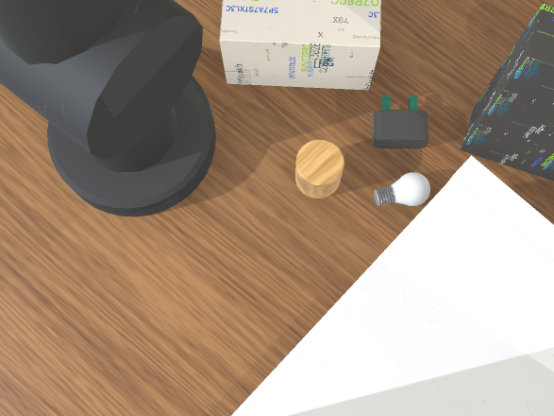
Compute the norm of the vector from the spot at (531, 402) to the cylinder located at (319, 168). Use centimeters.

about 28.1 cm

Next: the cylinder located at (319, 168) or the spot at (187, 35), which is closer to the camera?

the spot at (187, 35)

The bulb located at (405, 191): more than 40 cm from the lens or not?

yes

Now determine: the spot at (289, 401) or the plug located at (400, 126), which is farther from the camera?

the plug located at (400, 126)

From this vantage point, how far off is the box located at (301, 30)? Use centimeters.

about 54.5 cm

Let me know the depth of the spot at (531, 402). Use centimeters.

about 31.3 cm

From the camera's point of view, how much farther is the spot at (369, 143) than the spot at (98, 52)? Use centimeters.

about 22.9 cm

